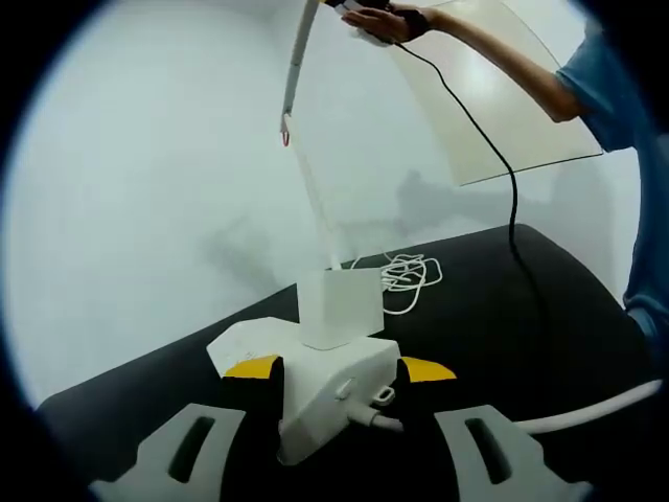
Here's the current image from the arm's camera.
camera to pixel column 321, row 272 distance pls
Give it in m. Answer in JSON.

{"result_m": 0.134}

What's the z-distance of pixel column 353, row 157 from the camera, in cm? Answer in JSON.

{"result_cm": 75.0}

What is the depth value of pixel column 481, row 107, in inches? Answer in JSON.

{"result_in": 18.2}

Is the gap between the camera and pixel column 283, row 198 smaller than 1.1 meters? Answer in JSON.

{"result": true}

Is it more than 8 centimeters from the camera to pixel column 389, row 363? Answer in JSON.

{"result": true}

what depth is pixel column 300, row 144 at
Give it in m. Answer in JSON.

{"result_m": 0.379}

